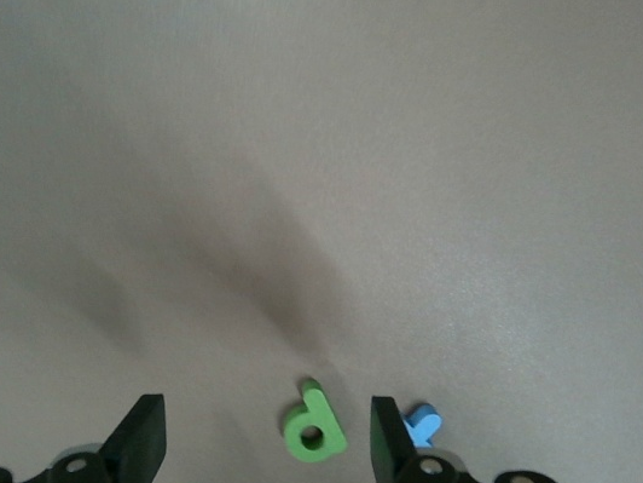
How far off is the blue letter from the hand's fingertips? Reply in plain English. The distance separating the blue letter from the fingertips is 7.4 centimeters.
